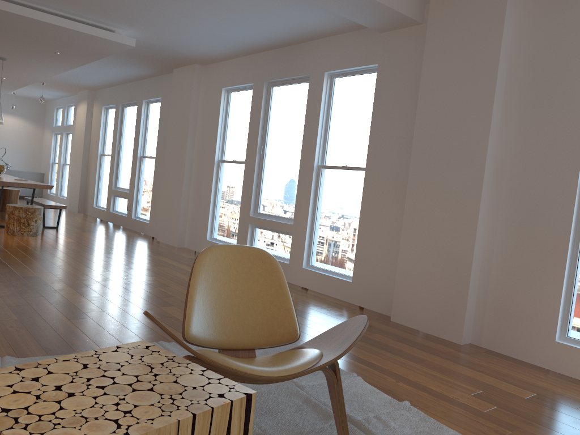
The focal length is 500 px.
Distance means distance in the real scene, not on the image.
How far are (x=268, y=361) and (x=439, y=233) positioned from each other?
2453 millimetres

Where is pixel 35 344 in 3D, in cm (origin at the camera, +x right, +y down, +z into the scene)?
(-146, 73, 289)

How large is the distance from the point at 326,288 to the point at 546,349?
2.22 metres

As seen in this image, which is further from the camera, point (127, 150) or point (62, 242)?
point (127, 150)

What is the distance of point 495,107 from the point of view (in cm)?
379

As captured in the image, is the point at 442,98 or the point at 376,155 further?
the point at 376,155

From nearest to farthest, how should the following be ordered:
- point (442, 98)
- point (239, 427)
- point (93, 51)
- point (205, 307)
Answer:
point (239, 427), point (205, 307), point (442, 98), point (93, 51)

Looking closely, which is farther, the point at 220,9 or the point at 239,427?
the point at 220,9

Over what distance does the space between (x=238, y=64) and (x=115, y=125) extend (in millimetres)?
4280

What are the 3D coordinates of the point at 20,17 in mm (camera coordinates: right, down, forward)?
(-2838, -2105, 5282)

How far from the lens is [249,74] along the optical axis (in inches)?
255

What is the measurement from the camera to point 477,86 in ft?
12.7

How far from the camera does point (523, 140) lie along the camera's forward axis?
12.2ft

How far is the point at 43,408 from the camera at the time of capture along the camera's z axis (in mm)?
1083

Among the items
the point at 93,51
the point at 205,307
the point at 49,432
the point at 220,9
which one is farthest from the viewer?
the point at 93,51

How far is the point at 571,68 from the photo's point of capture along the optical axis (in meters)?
3.48

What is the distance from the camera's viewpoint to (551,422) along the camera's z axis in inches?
102

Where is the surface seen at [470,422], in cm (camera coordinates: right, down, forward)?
(89, 101, 249)

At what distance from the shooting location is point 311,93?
218 inches

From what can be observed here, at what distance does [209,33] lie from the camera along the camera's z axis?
18.7 ft

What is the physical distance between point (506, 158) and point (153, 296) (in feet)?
10.1

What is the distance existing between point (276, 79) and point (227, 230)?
2125 millimetres

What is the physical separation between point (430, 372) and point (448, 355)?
0.47 meters
